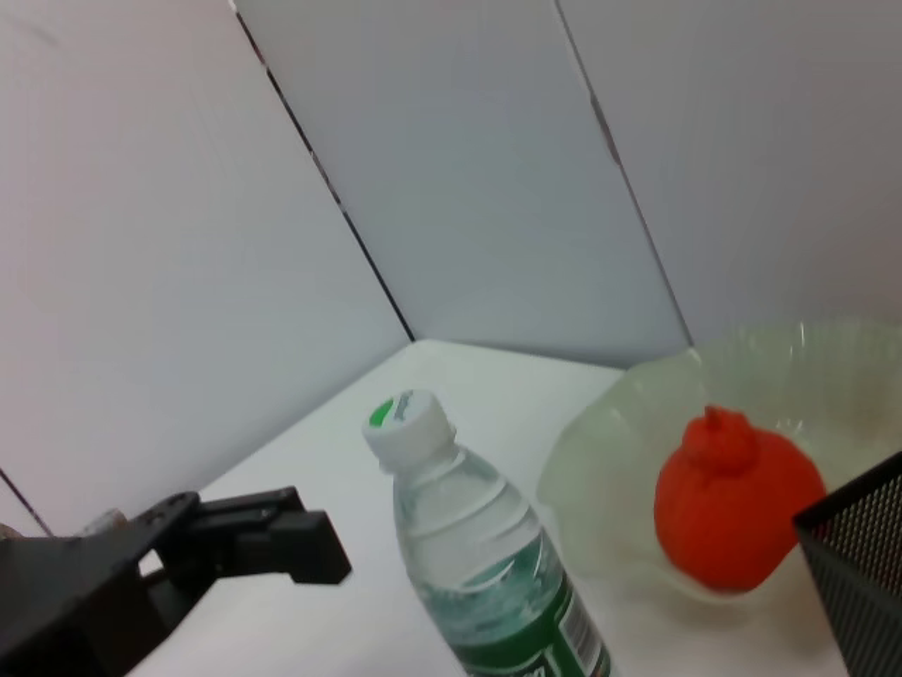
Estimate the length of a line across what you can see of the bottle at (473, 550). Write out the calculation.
True size ≈ 5.8 cm
Edges: (412, 583), (538, 516)
Size in pixels = √((538 - 412)² + (583 - 516)²) = 143 px
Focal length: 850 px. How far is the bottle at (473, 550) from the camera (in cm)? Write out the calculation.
Distance from the camera = focal length · true size / size in pixels = 850 · 5.8 / 143 = 34.5 cm
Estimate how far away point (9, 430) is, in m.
0.77
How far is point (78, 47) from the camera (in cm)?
75.4
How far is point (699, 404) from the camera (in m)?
0.52
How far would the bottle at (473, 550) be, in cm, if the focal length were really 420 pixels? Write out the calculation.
Distance from the camera = focal length · true size / size in pixels = 420 · 5.8 / 143 = 17.0 cm
